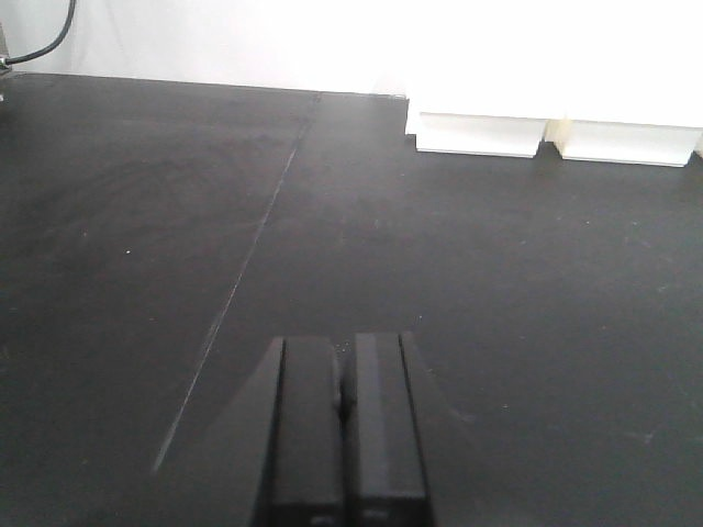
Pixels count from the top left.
What's the z-distance of the point at (73, 167) from the camera (centimetres)? Roughly is fine. Number only.
54
Tell me whether the point at (505, 377) is closer to the camera than the point at (445, 161). Write 1 for yes and 0 for no.
1
what is distance of the point at (577, 204) to the camera
I need it in centimetres. Roughly is fine. Number only.
51
Let me know the depth of the point at (684, 153). I need it in centimetres. Roughly is fine. Number only.
58
Does the camera see the point at (549, 100) from a shorter distance than the point at (564, 422)? Write 1 for yes and 0 for no.
0
How far is the point at (549, 100) away from the point at (577, 204) (centimetres)? Roughly is fine. Number only.
12
